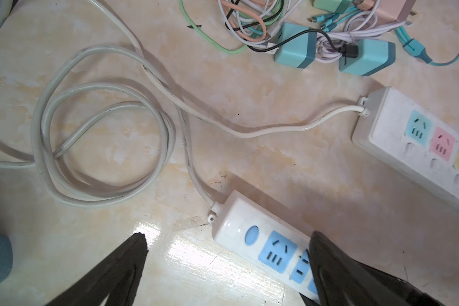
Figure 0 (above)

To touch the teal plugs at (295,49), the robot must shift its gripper 9 centimeters right, 9 centimeters up and 17 centimeters forward.
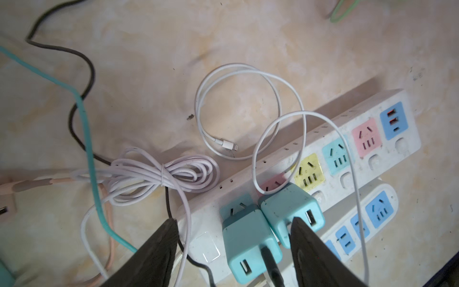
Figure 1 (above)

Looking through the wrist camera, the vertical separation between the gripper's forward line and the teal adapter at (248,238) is 4 centimeters down.
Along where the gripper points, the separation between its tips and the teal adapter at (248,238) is 2 centimeters.
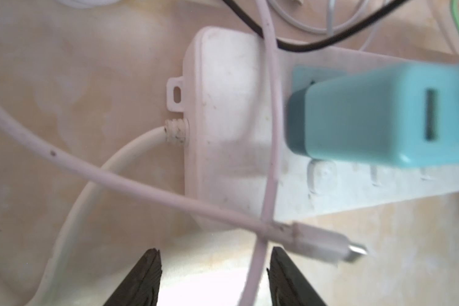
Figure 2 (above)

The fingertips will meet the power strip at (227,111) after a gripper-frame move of 1 centimeter right, 6 centimeters up and 2 centimeters forward.
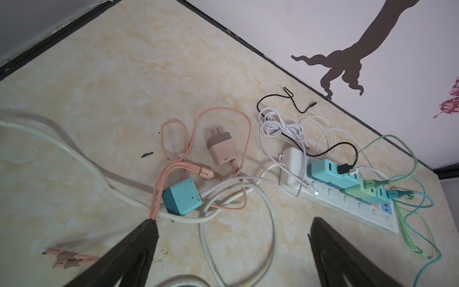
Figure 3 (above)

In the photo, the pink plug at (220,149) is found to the left of the gripper.
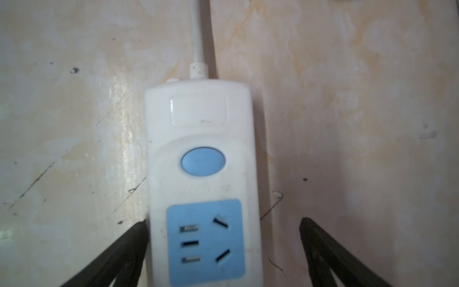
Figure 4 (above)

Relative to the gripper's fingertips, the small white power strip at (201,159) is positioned 1 centimeter left, 5 centimeters up and 0 centimeters back.
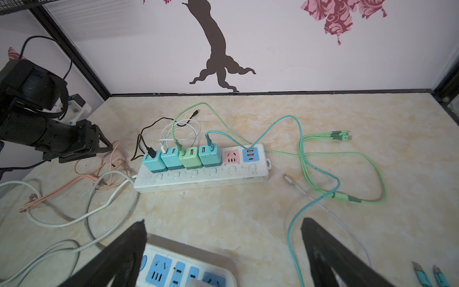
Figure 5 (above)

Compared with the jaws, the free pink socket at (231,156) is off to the right.
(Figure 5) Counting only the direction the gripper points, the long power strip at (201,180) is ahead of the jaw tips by 20 centimeters.
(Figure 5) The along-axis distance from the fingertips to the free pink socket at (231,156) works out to 24 centimeters.
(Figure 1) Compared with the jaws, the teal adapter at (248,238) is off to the right.
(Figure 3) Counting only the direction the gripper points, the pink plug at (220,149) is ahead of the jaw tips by 17 centimeters.
